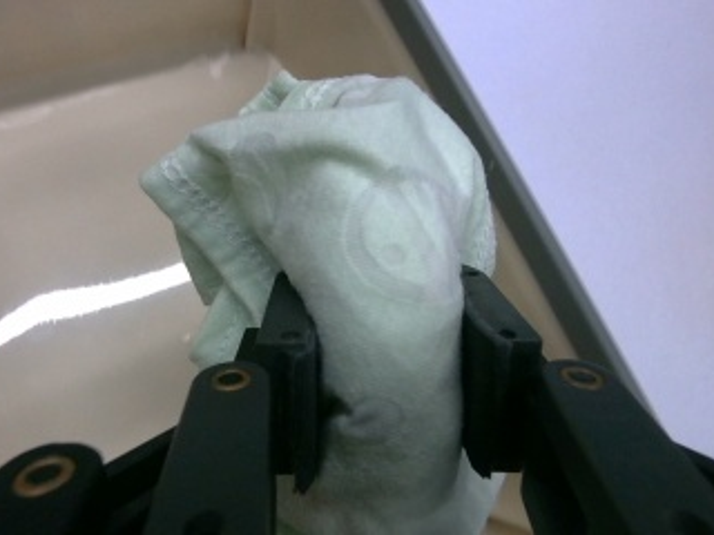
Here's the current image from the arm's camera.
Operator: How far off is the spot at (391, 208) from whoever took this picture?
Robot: About 82 millimetres.
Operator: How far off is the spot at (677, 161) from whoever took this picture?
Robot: About 309 millimetres.
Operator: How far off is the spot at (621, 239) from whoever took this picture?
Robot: About 280 millimetres.
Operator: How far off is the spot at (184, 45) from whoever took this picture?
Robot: About 227 millimetres.
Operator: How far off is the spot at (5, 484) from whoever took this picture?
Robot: About 53 millimetres.
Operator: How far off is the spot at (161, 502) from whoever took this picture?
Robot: About 48 millimetres.
